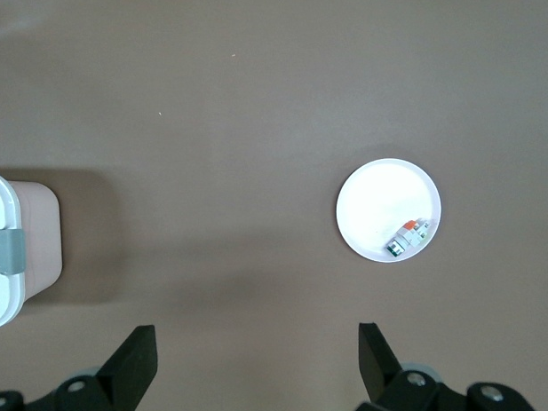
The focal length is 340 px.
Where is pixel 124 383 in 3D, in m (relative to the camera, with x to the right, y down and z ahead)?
(-0.052, 0.062, 0.120)

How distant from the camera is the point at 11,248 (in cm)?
48.5

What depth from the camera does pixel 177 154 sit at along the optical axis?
0.626 m

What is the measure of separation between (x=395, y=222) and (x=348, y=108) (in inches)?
8.70

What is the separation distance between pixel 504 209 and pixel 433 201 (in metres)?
0.134

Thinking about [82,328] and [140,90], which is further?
[82,328]

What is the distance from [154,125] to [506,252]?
68.2 centimetres

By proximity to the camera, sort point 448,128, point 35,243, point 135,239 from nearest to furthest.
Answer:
point 35,243 → point 448,128 → point 135,239

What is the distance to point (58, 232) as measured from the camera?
2.069 feet

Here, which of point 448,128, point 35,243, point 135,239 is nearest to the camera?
point 35,243

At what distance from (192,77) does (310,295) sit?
45.0 centimetres

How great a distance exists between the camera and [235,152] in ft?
2.041

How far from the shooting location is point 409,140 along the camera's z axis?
60.8 cm

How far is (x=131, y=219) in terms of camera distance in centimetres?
64.0

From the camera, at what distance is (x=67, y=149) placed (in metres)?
0.634

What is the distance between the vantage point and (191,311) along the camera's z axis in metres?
0.649

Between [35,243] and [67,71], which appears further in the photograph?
[67,71]

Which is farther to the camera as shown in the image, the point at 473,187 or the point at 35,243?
the point at 473,187

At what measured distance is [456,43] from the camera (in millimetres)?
591

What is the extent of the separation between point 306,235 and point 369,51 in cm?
34.6

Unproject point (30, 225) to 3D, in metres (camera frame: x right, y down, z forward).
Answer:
(-0.381, 0.031, 0.539)

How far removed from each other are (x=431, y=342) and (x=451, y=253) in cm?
17.3

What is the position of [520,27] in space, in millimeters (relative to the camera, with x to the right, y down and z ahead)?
(427, -310, 584)
